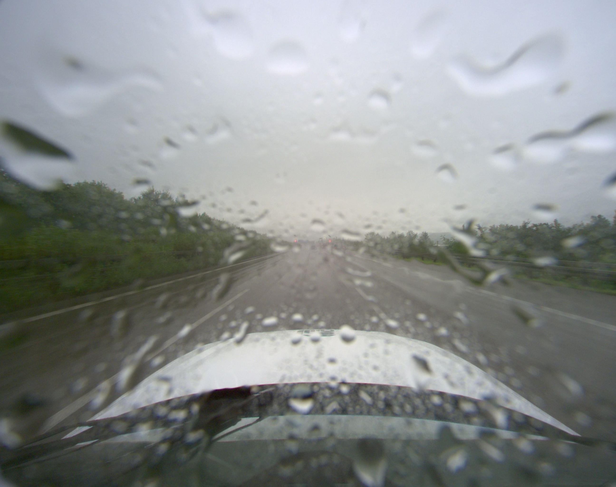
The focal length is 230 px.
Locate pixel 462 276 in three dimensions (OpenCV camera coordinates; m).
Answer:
(6.76, 1.51, 10.38)

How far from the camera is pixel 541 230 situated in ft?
62.4

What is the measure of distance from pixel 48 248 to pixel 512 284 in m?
14.7

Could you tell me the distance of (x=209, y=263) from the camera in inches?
587

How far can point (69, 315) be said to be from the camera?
638cm

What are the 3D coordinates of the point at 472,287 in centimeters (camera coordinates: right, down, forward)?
(544, 152, 780)

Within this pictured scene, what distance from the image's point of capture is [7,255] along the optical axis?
5712 mm

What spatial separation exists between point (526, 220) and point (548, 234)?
7.82 ft

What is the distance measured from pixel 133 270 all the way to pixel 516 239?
27261 millimetres

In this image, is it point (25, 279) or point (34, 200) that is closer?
point (25, 279)

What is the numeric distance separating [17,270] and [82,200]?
33.1m

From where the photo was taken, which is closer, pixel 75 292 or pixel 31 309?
pixel 31 309

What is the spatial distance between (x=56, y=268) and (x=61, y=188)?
3151 cm

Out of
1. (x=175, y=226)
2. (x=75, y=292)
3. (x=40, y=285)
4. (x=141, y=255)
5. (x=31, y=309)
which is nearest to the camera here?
(x=31, y=309)

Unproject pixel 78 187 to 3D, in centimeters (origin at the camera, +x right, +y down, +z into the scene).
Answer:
(-3604, -839, 3552)

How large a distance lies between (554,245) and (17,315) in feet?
93.1

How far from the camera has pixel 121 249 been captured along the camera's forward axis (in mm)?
8926

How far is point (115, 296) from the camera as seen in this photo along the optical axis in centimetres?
800

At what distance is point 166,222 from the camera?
151 feet

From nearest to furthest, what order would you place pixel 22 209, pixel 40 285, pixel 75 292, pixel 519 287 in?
1. pixel 40 285
2. pixel 75 292
3. pixel 519 287
4. pixel 22 209

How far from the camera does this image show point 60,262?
6562mm

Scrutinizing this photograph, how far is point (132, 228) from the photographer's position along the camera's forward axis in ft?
121

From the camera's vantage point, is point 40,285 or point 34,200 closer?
point 40,285
